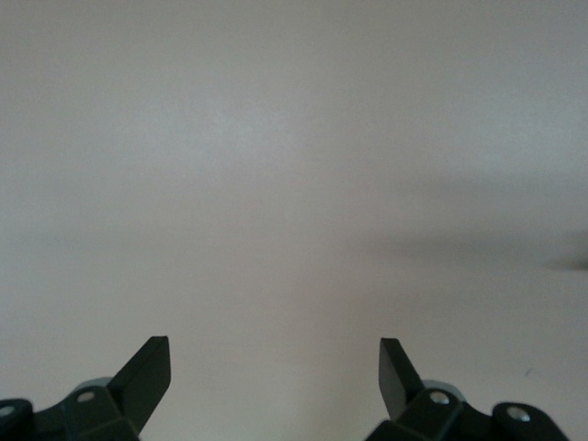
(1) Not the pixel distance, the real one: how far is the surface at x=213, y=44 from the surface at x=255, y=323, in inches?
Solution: 18.9
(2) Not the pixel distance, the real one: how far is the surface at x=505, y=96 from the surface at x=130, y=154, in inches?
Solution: 24.2
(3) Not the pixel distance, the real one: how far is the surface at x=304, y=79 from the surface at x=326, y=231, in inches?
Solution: 9.8
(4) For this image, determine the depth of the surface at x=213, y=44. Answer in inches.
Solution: 22.3
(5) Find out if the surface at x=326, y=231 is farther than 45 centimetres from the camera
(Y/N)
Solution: Y
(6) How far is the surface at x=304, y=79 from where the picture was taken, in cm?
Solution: 56.1
